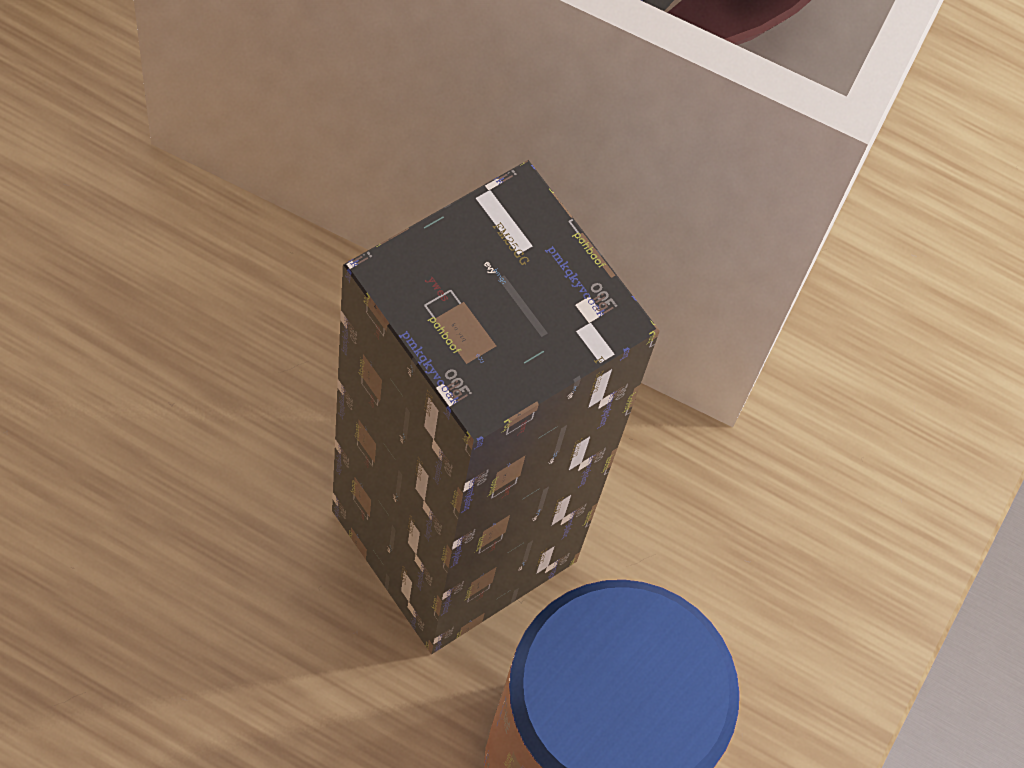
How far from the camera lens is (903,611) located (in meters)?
0.825

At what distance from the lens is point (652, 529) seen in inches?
32.63

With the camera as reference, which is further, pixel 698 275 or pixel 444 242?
pixel 698 275

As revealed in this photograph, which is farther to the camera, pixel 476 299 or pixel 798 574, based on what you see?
pixel 798 574

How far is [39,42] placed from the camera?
891 millimetres

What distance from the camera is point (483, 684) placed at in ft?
2.618

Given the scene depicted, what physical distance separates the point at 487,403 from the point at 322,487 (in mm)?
218

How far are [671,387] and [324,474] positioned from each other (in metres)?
0.139

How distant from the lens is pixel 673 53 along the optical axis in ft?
2.151

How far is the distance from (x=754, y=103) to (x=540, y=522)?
16.6 centimetres

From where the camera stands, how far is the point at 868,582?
0.828m

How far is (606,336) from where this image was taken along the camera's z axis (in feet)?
2.065

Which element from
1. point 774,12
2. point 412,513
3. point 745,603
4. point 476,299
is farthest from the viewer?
point 774,12

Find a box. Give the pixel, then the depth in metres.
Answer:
[481,400], 0.618 metres

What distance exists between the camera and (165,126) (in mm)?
857

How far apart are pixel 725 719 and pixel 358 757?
0.520ft

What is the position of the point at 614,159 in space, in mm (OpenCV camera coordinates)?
(34, -75, 722)

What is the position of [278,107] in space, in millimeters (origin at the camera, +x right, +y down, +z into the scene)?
(-86, -102, 800)
